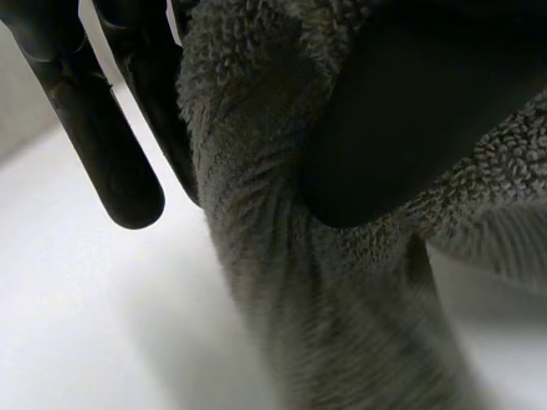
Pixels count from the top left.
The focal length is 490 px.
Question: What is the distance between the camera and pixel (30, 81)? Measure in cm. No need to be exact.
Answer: 57

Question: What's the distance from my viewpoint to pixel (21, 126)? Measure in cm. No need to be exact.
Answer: 58

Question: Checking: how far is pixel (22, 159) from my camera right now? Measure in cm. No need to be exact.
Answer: 56

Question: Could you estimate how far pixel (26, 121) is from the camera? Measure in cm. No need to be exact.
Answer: 58

